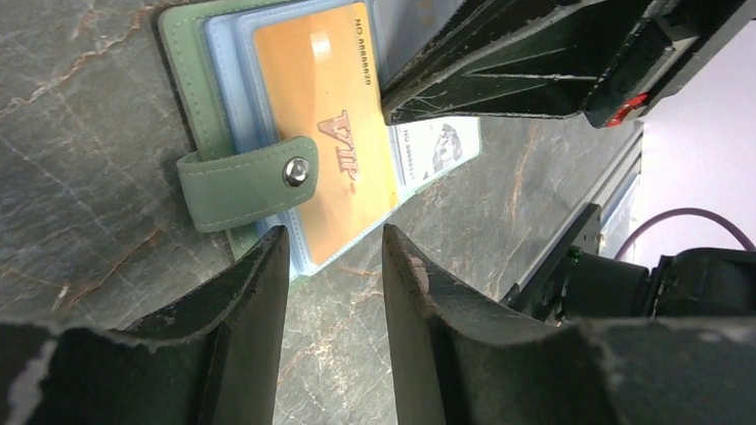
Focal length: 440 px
### What's the sideways direction that gets the gripper clear of the green cover at (180, 23)?
(A) left
(B) right
B

### The orange credit card stays put; if you carried the green cover at (180, 23) there, would you move it right or left across the image?
(A) left
(B) right
B

### Is advancing the gripper 67 millimetres too little to take its fingertips up to the orange credit card?
(A) No
(B) Yes
A

### Does moving the gripper forward 20 millimetres result in the fingertips stopping short of the green cover at (180, 23)?
(A) Yes
(B) No
A

